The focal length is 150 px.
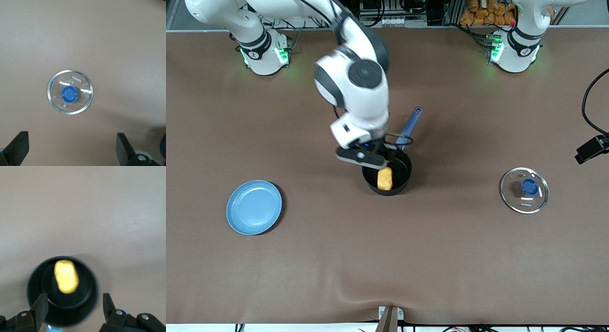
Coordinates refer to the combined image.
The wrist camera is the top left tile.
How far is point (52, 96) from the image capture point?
0.58 m

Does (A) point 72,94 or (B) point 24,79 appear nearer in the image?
(A) point 72,94

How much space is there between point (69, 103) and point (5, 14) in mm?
403

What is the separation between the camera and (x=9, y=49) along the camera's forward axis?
1.823ft

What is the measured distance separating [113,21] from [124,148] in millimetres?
522

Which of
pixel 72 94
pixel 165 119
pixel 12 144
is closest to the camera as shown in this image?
pixel 12 144

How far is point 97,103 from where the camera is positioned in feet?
1.91

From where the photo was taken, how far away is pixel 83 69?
56.9 cm

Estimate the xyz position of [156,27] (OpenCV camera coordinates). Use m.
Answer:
(0.275, -0.208, 0.559)

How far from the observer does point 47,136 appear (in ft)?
1.95

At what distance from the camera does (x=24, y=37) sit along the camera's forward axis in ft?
1.81

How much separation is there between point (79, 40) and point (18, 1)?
10.30 inches

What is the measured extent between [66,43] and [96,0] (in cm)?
18.7

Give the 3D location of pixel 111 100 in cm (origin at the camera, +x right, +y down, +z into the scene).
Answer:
(11.1, 6.9, 58.3)

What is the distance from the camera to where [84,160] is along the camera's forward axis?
60.7 centimetres

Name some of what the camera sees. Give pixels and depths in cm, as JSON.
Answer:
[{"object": "lid", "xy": [71, 92], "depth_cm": 52.0}]

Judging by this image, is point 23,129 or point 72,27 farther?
point 23,129

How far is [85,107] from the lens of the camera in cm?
58.0
